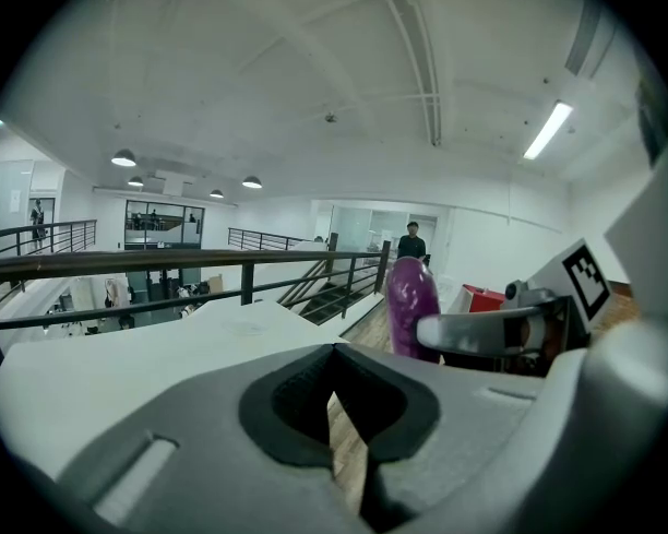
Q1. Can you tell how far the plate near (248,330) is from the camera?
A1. 0.59 m

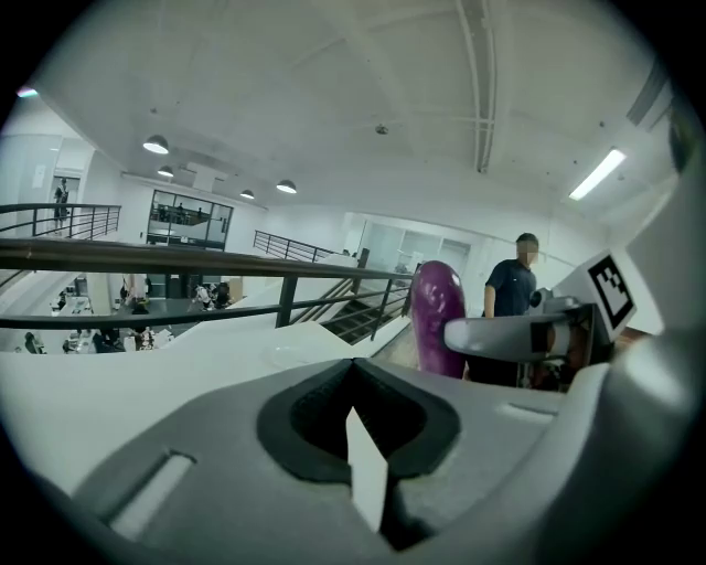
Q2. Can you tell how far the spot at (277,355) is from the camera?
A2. 0.49 m

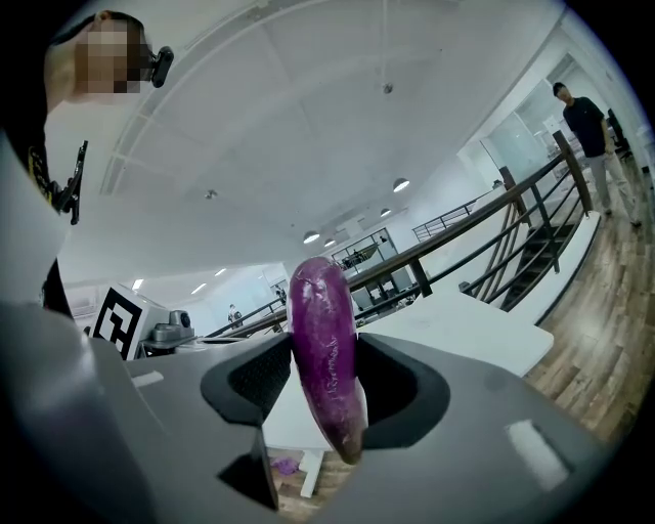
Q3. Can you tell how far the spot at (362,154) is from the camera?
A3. 3.58 m

